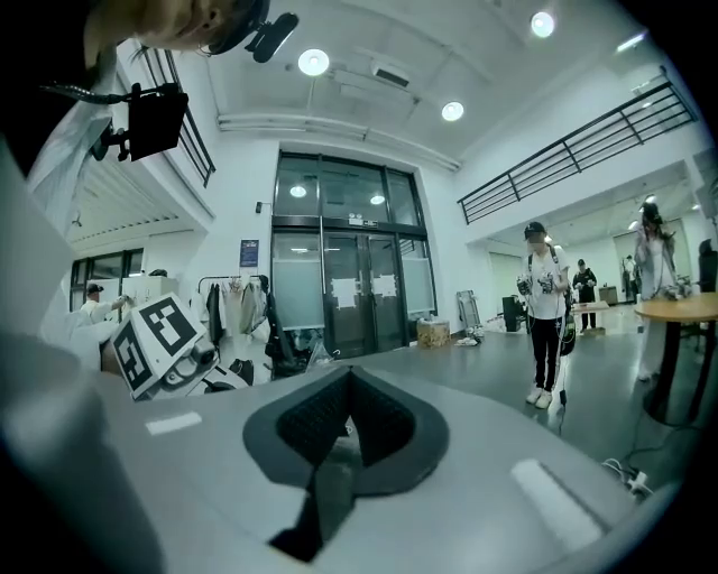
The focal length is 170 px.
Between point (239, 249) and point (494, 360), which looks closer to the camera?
point (494, 360)

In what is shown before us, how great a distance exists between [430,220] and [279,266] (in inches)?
142.28

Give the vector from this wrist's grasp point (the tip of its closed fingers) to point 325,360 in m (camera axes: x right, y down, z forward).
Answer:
(-0.469, 1.186, 2.452)

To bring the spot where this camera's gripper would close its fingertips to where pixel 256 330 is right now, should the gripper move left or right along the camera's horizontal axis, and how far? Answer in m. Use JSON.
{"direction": "left", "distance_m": 1.347}

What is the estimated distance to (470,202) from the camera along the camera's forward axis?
3.933 meters

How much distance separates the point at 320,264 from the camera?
3.199 metres

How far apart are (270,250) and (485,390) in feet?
12.455

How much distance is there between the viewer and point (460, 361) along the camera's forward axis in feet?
7.461

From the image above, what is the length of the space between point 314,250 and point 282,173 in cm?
195.6

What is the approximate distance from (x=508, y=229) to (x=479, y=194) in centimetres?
130.6

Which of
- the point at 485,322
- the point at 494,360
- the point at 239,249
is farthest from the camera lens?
the point at 485,322

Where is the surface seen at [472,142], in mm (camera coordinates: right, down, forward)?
(3378, -4052, 3463)

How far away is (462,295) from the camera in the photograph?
3735 millimetres

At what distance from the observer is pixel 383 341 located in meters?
3.366

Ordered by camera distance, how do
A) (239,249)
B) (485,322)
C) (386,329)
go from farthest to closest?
1. (485,322)
2. (386,329)
3. (239,249)

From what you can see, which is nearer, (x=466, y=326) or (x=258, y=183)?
(x=258, y=183)

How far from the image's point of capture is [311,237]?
3.209 meters

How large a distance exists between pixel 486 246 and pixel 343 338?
492.7cm

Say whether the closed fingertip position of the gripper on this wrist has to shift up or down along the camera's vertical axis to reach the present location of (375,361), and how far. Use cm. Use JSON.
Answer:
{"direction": "down", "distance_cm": 132.8}

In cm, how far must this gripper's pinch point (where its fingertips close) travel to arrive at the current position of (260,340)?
251.6

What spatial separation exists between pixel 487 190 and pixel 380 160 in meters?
2.878

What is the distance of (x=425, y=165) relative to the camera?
4.145 m

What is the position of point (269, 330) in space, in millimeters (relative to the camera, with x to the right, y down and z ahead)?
(-1223, 671, 2226)

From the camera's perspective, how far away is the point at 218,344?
190.0cm

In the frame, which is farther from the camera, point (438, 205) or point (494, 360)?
point (438, 205)

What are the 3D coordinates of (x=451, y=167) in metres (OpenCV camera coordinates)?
(2.948, -3.562, 4.216)

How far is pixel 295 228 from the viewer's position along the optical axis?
3074 mm
